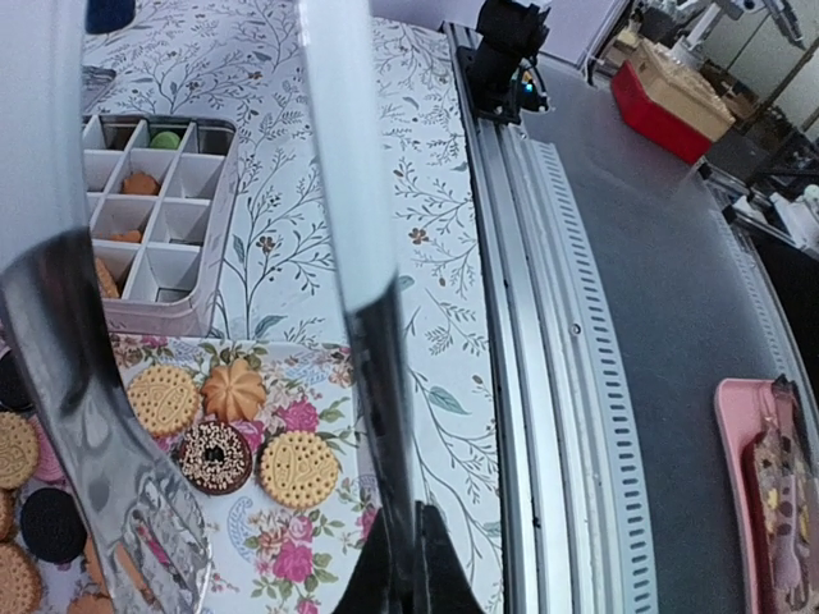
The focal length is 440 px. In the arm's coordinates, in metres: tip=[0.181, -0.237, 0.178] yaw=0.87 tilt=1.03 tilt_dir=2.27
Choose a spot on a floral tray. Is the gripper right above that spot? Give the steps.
Floral tray: pixel (283, 559)
Going straight down, the gripper lands at: (326, 534)
Offset right in the image ≈ -0.026 m
Offset up in the image ≈ -0.018 m
Image right, in the arm's axes = (cos(yaw), sin(yaw)) = (cos(0.87), sin(0.87)) = (0.645, 0.764)
Image up, in the arm's axes = (-sin(yaw), cos(yaw)) = (-0.764, 0.645)
Move = offset right * image right + offset up * image up = -0.026 * (0.645, 0.764) + (-0.018) * (-0.764, 0.645) = (-0.003, -0.031) m
Target = tip + move = (0.181, -0.237) + (-0.003, -0.031) = (0.178, -0.268) m
Distance to move = sqrt((-0.003)^2 + (-0.031)^2) = 0.031 m
Lined up (within 0.02 m)? 0.031 >= 0.02, so no
